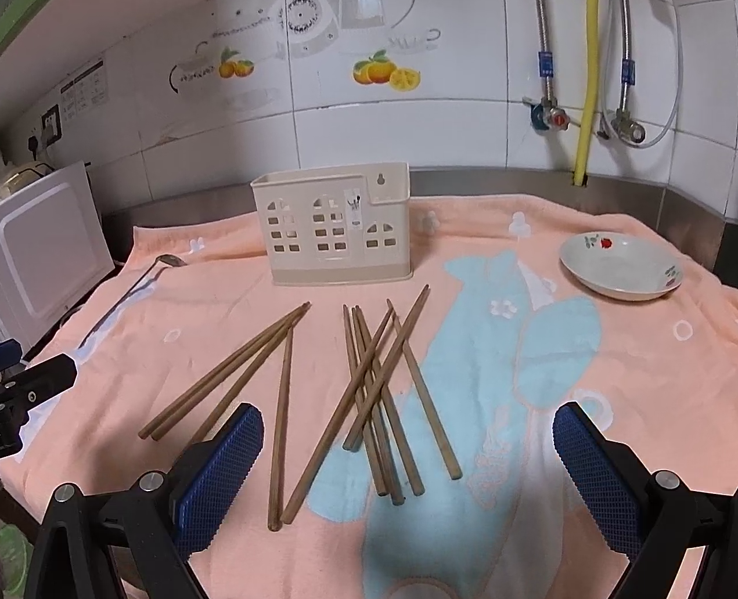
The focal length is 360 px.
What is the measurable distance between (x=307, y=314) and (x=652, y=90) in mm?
647

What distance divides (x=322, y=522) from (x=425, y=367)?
168 mm

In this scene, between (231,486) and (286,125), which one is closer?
(231,486)

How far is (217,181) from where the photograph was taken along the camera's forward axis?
0.580 meters

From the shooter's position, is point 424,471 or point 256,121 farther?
point 256,121

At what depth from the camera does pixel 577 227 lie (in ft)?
1.584

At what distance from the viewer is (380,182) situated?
45.3cm

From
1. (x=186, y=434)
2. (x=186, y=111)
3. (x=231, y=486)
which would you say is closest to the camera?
(x=231, y=486)

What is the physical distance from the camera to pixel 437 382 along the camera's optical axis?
301 millimetres

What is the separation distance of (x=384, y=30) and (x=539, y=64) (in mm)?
233

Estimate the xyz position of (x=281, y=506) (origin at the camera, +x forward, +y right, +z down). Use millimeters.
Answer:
(213, -64, 142)

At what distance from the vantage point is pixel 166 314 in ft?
1.434

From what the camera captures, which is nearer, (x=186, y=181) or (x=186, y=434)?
(x=186, y=434)

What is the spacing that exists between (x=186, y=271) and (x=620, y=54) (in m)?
0.777

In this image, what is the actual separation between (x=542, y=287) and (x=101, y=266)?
782 millimetres

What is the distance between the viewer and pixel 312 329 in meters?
0.389

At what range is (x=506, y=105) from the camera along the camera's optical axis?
0.456 metres

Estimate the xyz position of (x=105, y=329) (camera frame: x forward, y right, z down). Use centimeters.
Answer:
(41.2, -38.2, 4.1)

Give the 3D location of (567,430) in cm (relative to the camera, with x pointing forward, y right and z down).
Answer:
(9.1, 5.9, 4.0)

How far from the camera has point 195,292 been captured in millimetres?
487

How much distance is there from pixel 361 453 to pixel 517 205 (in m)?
0.434

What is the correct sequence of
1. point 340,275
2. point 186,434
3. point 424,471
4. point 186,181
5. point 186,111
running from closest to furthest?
1. point 424,471
2. point 186,434
3. point 340,275
4. point 186,111
5. point 186,181

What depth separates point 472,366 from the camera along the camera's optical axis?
312mm
